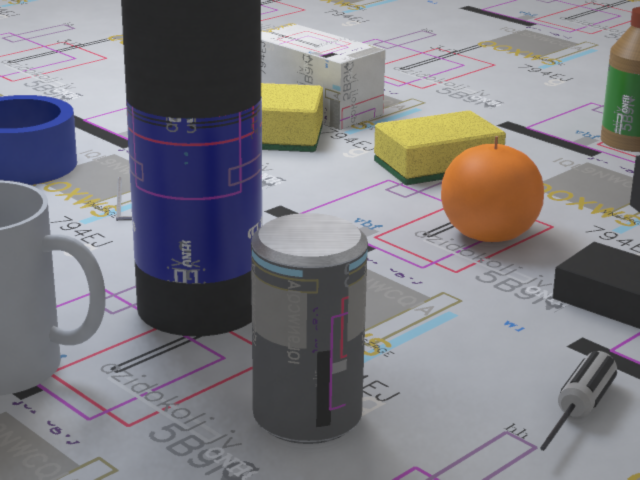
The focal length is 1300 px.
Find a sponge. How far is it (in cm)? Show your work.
Position in the image: (430, 144)
Opposite edges: (374, 156), (505, 138)
Apparent size = sqrt((505 - 374)**2 + (156 - 138)**2) = 132 px
True size ~ 11.6 cm
Depth = focal length * true size / apparent size = 1300 * 11.6 / 132 = 114.2 cm
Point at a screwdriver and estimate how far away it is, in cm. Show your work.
Position in the image: (584, 389)
Opposite edges: (560, 391), (589, 412)
Apparent size = sqrt((589 - 560)**2 + (412 - 391)**2) = 36 px
True size ~ 2.1 cm
Depth = focal length * true size / apparent size = 1300 * 2.1 / 36 = 75.8 cm
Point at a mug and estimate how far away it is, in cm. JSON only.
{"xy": [35, 290], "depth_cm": 79.4}
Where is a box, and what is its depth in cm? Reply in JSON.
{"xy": [328, 69], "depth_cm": 122.3}
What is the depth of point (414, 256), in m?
0.99
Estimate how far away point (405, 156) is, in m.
1.11
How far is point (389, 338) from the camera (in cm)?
87.8
